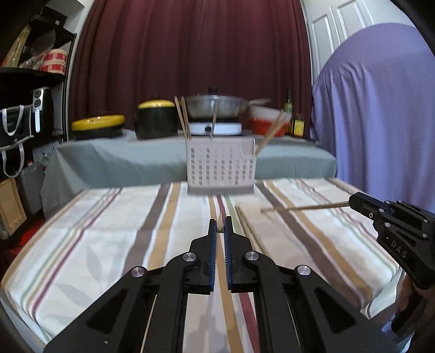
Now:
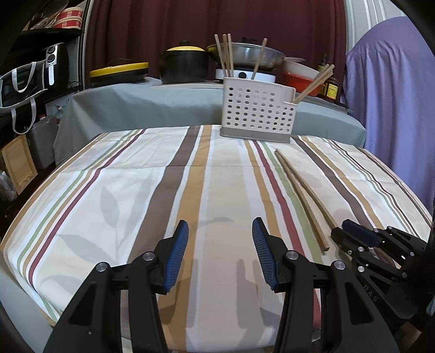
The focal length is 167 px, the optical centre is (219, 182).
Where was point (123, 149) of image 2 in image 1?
[102, 209]
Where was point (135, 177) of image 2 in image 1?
[113, 239]
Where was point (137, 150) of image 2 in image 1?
[114, 212]
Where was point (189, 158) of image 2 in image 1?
[158, 220]
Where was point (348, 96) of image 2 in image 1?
[317, 126]
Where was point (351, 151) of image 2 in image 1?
[319, 185]
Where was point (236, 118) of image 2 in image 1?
[200, 177]
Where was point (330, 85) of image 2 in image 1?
[296, 122]
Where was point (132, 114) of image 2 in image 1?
[110, 171]
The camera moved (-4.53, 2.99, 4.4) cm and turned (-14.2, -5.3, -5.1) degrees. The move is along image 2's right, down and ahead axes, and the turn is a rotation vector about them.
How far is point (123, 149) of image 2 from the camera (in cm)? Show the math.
In image 1: (102, 209)
Lens distortion: too large to triangulate
Depth ≈ 32.0 cm
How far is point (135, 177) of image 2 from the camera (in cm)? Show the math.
In image 1: (113, 239)
Lens distortion: too large to triangulate
Depth ≈ 23.3 cm
